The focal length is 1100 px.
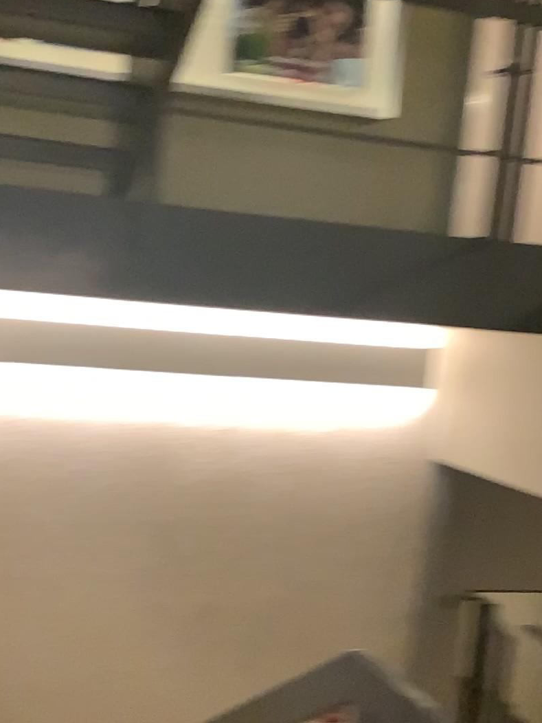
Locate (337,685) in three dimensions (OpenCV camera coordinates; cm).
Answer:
(12, 60, 199)

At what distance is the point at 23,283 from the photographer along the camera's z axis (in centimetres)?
385

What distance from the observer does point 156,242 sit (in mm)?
3973

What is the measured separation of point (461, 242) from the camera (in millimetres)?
4406

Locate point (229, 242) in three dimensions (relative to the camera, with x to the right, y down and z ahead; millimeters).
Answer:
(-155, -435, 4062)

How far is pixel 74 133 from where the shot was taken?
3689 mm

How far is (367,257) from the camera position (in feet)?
14.0

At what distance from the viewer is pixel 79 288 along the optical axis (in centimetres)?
392

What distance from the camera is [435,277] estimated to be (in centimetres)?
433

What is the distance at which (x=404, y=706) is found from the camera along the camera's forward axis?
178 centimetres

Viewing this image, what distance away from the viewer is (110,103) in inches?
142
